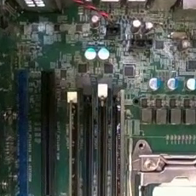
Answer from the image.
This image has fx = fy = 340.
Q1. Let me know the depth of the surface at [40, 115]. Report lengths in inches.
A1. ~9.6 in

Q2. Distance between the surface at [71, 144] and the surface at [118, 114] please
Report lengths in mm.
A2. ~42 mm

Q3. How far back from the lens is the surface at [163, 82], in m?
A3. ~0.245 m

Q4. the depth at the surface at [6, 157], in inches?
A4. ~7.9 in

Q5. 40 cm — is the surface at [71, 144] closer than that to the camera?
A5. Yes

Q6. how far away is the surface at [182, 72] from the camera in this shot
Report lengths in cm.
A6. ~24.5 cm

